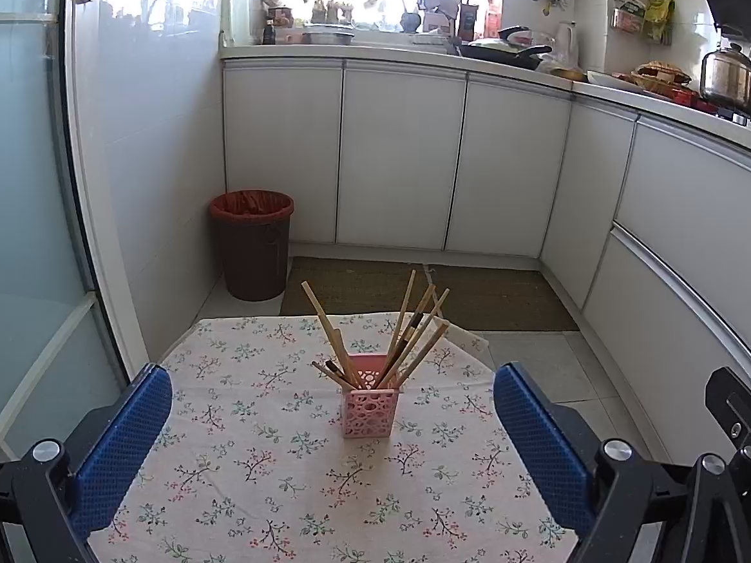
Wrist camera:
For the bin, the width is 215 millimetres.
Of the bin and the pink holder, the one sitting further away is the bin.
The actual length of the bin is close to 368 millimetres.
